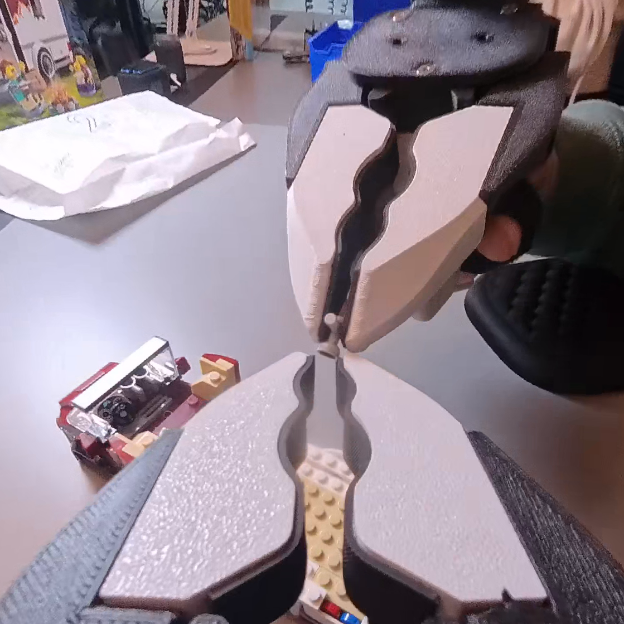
- Which has the larger distance to the camera, pixel (271, 317) or pixel (432, 591)?
- pixel (271, 317)
- Which has the larger distance to the camera, pixel (515, 165) or pixel (201, 272)?
- pixel (201, 272)
- Which has the larger distance to the camera, pixel (523, 332) or pixel (1, 297)?
- pixel (1, 297)
- Any idea how far pixel (432, 591) is from pixel (515, 165)?
- ~12.0 cm
